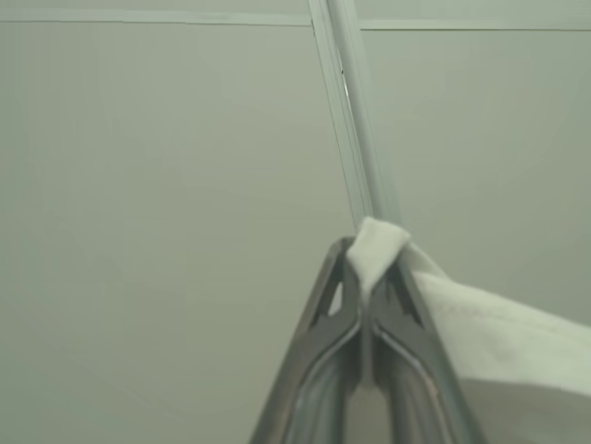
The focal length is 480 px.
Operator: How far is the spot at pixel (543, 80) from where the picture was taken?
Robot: 0.648 m
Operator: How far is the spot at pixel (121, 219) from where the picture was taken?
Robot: 0.526 m
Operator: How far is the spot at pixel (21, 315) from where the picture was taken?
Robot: 0.490 m
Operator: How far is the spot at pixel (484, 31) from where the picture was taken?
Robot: 0.652 m
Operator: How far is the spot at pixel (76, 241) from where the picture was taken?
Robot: 0.513 m
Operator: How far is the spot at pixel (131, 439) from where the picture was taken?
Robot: 0.482 m
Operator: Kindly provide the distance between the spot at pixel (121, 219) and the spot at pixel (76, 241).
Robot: 0.046 m
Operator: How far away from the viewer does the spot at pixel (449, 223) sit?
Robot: 0.574 m
